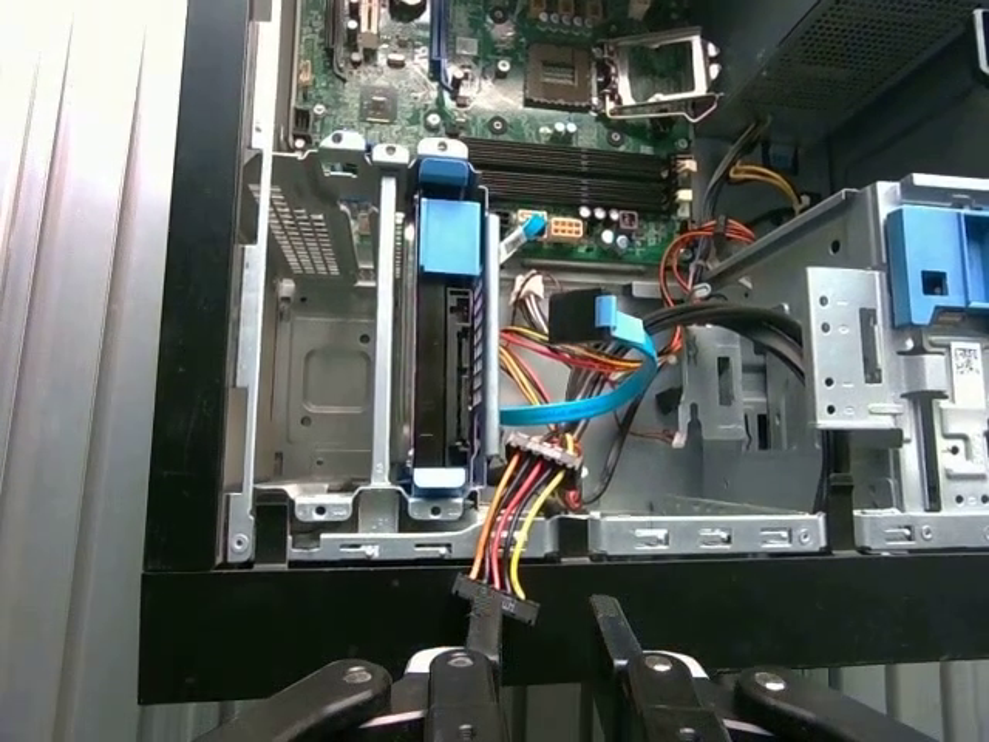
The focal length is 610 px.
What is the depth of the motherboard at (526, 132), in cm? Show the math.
True size ≈ 25.0 cm
Endpoints: (291, 132), (691, 132)
Size in pixels = 691 - 291 = 400 px
Distance = focal length · true size / size in pixels = 610 · 25.0 / 400 = 38.1 cm
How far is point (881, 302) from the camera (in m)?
0.234
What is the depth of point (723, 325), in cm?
31.3
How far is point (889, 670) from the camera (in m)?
0.396
